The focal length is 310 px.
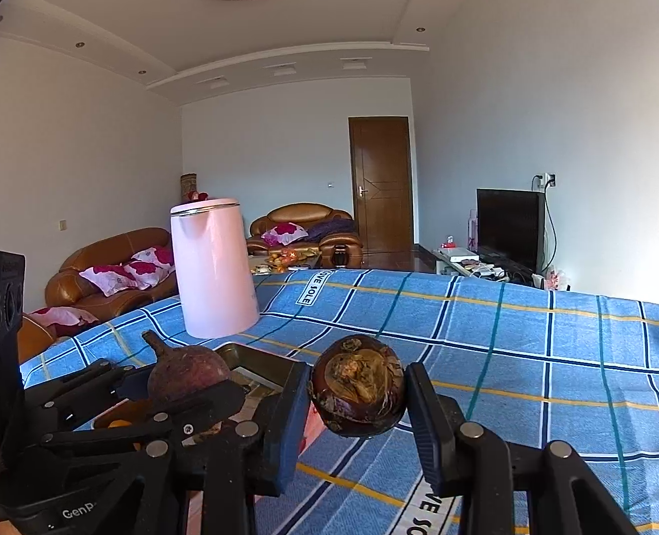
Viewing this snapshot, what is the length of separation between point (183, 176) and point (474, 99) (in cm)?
403.6

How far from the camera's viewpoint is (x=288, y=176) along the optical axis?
427.5 centimetres

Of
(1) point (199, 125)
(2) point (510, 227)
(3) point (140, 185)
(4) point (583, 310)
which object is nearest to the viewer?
(4) point (583, 310)

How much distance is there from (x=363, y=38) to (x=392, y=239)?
9.597 ft

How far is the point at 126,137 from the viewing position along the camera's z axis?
2939 millimetres

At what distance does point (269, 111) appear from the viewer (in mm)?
4066

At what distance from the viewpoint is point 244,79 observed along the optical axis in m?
3.638

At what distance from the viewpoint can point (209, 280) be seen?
45.2cm

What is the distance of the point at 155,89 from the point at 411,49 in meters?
3.409

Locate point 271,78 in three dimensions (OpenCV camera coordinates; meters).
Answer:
(-0.881, -2.730, 3.758)

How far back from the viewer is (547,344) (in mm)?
306

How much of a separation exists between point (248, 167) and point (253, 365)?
4.363m

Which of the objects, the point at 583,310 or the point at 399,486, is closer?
the point at 399,486

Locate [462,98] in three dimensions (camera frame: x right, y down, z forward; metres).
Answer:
(1.188, -1.609, 2.343)

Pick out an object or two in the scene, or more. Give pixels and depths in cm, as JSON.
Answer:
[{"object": "blue checked tablecloth", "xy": [552, 347], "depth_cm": 30.0}]

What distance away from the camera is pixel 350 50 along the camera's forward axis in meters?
3.096

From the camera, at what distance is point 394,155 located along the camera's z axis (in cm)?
427.4

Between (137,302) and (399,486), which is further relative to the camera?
(137,302)
